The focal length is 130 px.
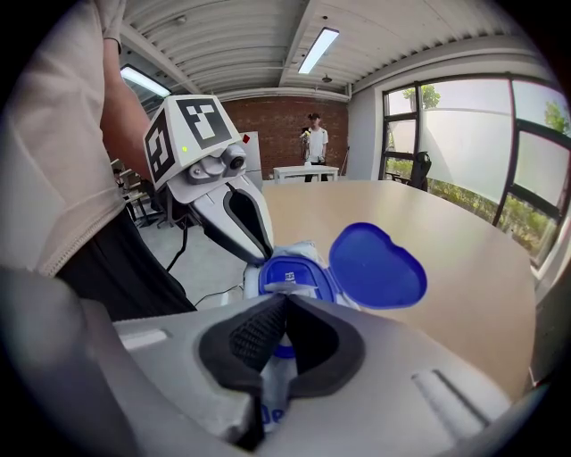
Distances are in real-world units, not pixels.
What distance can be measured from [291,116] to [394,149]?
104.52 inches

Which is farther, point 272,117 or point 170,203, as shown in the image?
point 272,117

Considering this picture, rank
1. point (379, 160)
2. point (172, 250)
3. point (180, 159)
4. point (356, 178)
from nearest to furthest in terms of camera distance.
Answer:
point (180, 159)
point (172, 250)
point (379, 160)
point (356, 178)

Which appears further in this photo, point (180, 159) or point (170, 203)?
point (170, 203)

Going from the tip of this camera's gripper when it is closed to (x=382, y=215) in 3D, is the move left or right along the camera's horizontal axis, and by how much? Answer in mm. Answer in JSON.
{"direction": "right", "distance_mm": 290}

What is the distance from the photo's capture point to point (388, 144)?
7.957 feet

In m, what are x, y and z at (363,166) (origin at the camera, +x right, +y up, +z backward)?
(2.067, 1.609, -3.111)

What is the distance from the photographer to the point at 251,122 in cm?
285.5

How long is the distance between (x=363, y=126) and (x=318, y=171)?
8.620ft

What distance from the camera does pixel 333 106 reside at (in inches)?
112.89

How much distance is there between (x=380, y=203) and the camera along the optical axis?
42.8 centimetres

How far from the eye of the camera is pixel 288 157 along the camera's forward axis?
135.42 inches

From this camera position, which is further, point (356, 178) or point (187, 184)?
point (356, 178)

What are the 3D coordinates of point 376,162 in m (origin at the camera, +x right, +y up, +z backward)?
(2.257, 1.586, -2.773)

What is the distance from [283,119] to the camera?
2.923m

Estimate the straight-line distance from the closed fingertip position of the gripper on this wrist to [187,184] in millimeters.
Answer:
128

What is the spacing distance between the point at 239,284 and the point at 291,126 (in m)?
3.733

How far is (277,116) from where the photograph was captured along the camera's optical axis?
2.869 meters

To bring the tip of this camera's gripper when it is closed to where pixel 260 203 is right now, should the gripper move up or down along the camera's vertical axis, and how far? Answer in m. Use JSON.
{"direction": "up", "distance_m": 0.085}

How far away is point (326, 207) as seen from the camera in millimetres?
419

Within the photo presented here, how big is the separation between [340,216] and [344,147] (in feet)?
13.816

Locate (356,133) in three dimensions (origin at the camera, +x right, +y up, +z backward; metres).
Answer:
(1.934, 2.563, -2.998)

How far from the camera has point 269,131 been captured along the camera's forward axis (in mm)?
3040

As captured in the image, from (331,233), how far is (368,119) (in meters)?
3.885

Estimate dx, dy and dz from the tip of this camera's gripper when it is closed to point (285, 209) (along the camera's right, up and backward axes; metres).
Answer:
(0.004, 0.109, -0.321)

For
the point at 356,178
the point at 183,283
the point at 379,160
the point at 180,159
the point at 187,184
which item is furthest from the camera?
the point at 356,178

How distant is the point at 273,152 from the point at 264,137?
46.2cm
